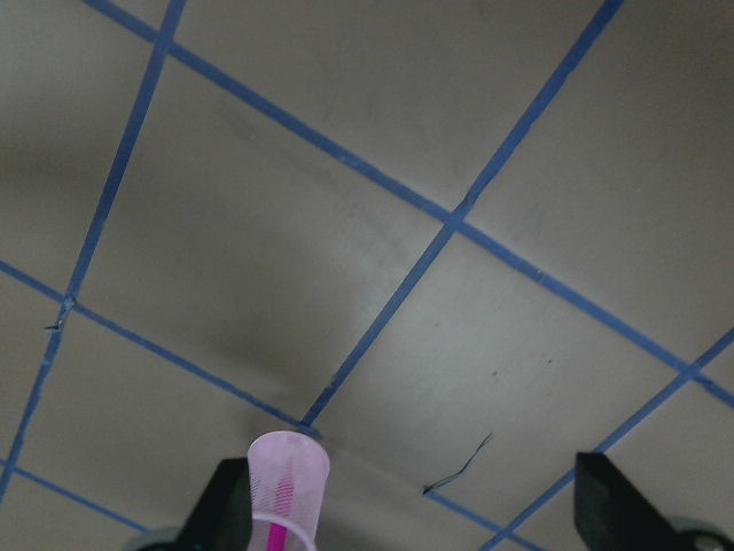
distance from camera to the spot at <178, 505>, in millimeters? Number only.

580

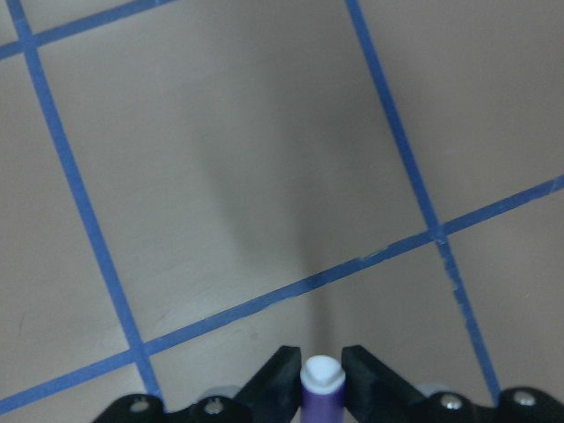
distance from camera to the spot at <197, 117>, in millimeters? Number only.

316

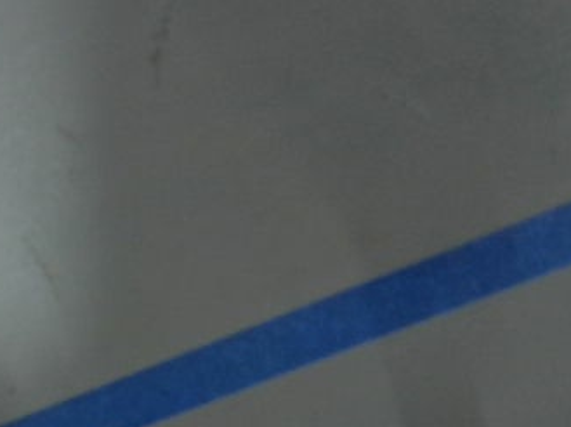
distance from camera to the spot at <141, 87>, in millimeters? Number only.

119

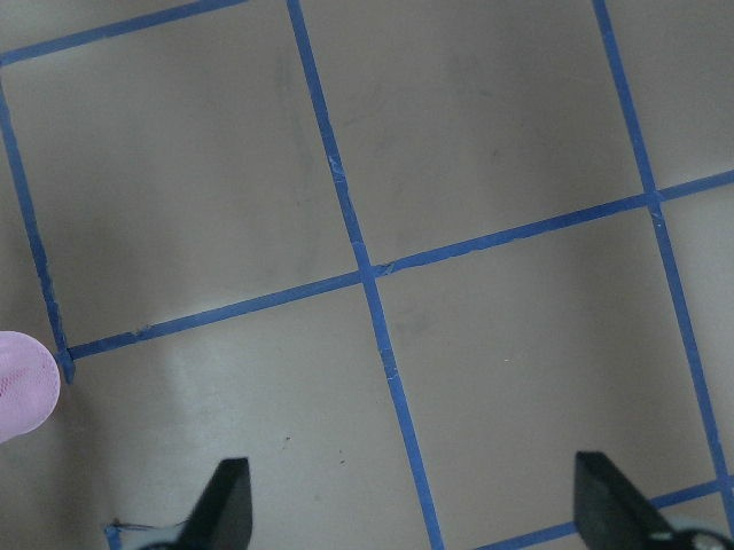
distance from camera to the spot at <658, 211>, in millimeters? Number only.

429

